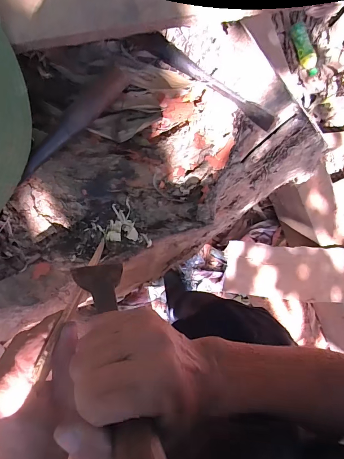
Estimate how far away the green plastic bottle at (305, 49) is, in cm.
131.9
